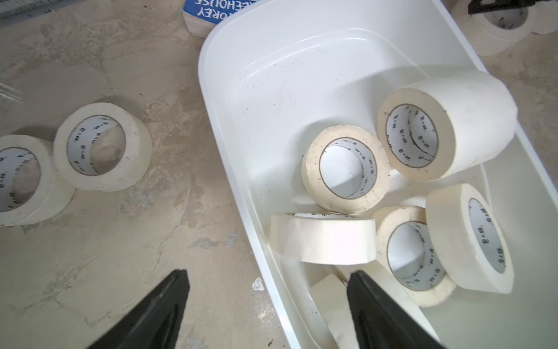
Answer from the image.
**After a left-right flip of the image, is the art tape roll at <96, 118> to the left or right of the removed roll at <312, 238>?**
Right.

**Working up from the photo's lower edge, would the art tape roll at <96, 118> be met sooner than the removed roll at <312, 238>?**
No.

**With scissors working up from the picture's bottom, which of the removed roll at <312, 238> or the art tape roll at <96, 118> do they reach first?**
The removed roll.

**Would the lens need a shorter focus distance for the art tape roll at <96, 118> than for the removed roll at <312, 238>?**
No.

